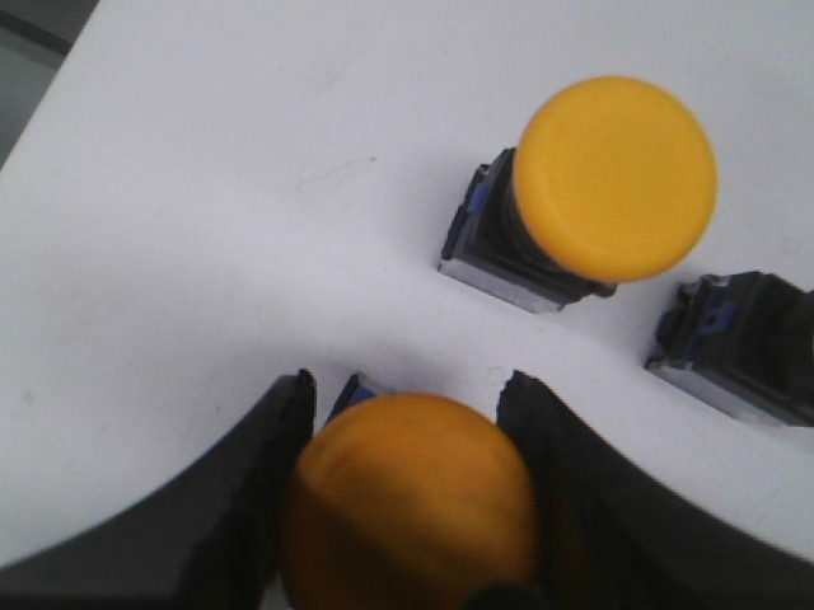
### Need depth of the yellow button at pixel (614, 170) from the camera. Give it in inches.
roughly 4.5 in

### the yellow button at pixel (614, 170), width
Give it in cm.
roughly 3.8 cm

